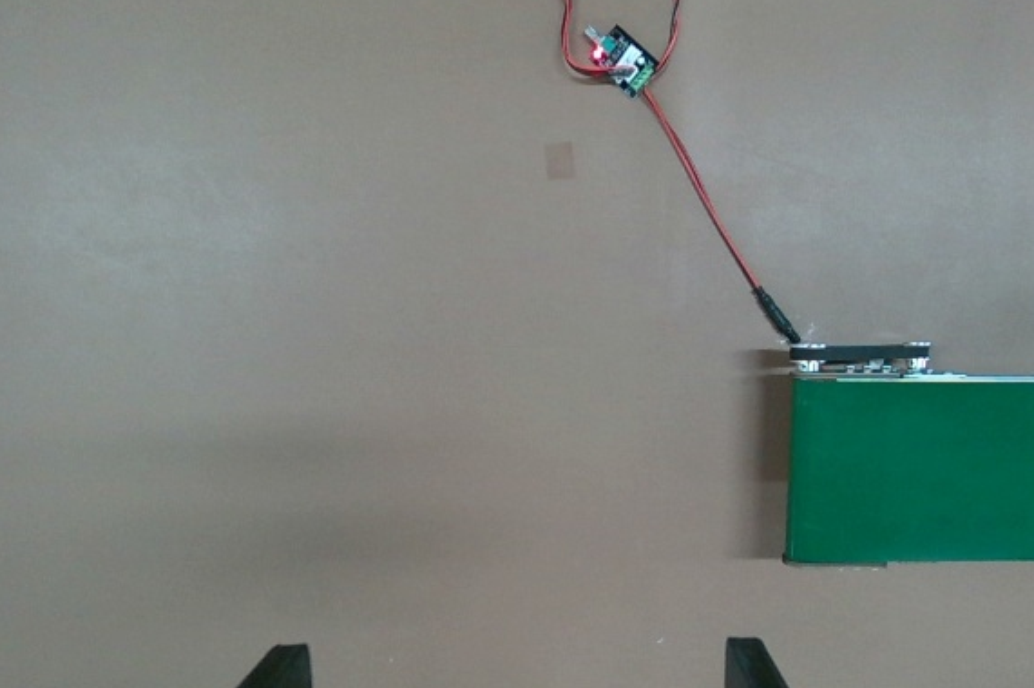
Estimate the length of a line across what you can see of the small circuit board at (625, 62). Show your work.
Actual span ≈ 6.6 cm
Opposite edges: (589, 28), (647, 82)
Span in the image = √((647 − 589)² + (82 − 28)²) = 79 px
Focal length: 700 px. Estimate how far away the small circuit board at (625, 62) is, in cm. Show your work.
Distance from the camera = focal length × actual span / span in the image = 700 × 6.6 / 79 = 58.5 cm
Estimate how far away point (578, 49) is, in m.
0.577
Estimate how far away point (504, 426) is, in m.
0.622
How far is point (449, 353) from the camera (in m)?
0.614
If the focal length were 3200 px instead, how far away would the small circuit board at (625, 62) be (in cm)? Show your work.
Distance from the camera = focal length × actual span / span in the image = 3200 × 6.6 / 79 = 267.3 cm
